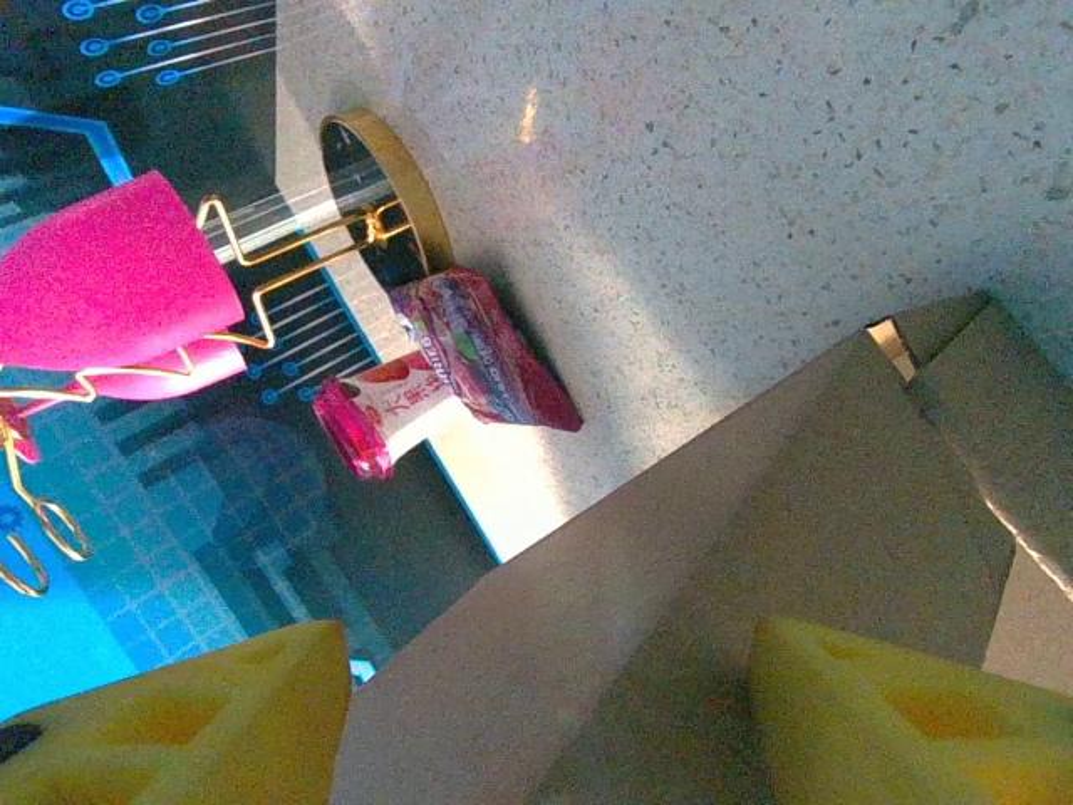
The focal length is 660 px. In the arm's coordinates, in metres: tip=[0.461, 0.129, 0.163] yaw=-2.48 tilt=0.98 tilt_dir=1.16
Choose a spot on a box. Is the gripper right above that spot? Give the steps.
Box: at (855, 502)
Spot straight below the gripper: (1065, 249)
Offset right in the picture ≈ 0.008 m, after correcting for the viewing angle (in raw pixels, the point is left of the landing spot)
Offset up in the picture ≈ -0.020 m
Picture right, in the arm's axes = (cos(yaw), sin(yaw)) = (cos(-2.48), sin(-2.48)) = (-0.789, -0.614)
Picture up, in the arm's axes = (-sin(yaw), cos(yaw)) = (0.614, -0.789)
Move = offset right × picture right + offset up × picture up = 0.008 × (-0.789, -0.614) + (-0.020) × (0.614, -0.789) = (-0.019, 0.011) m
Goal = tip + move = (0.461, 0.129) + (-0.019, 0.011) = (0.442, 0.140) m
Length of the move = √((-0.019)² + 0.011²) = 0.022 m
Lined up (within 0.02 m)? 0.022 ≥ 0.02, so no
